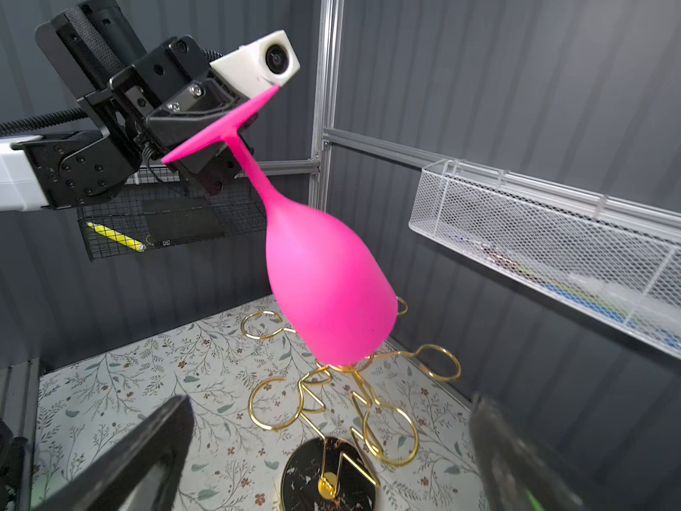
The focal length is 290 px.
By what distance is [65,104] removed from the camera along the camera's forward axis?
0.49 meters

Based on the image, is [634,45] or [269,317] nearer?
[634,45]

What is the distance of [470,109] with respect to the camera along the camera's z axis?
1.799 feet

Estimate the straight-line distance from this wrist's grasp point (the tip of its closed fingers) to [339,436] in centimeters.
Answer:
54.1

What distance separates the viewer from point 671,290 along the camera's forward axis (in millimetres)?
317

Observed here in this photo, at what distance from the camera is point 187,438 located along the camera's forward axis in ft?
0.29

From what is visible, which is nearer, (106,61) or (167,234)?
(106,61)

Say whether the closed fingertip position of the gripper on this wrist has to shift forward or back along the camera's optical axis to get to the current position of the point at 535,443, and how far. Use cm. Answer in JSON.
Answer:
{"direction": "back", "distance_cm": 1.9}

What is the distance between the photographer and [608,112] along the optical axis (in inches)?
16.19

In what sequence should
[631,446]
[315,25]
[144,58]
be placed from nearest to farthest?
[144,58] < [631,446] < [315,25]

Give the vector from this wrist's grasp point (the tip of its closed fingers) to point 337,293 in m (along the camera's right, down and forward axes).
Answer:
(0.002, -0.026, 0.089)

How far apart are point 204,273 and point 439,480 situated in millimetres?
706

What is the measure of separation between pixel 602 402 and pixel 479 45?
61.1 cm

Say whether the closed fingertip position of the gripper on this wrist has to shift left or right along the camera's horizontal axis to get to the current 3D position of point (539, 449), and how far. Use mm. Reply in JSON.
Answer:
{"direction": "right", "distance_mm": 54}

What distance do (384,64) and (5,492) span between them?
98.8 centimetres

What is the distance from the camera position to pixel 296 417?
1.848ft

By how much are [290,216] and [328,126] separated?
2.421 ft

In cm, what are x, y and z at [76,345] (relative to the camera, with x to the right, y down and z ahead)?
(-62.4, 19.9, 66.2)

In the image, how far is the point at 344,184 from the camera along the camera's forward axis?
86.0 cm

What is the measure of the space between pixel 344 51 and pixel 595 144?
1.986 feet

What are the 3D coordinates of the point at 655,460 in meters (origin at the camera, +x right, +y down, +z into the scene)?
(0.482, 0.294, 0.460)

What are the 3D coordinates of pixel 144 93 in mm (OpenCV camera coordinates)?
(-149, -114, 210)

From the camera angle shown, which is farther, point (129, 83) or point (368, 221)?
point (368, 221)

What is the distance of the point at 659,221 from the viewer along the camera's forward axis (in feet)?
1.25

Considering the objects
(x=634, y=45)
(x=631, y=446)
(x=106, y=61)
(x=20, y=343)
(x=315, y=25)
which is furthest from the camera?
(x=315, y=25)

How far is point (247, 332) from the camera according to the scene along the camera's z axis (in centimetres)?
75.7

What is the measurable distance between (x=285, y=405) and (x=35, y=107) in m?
0.68
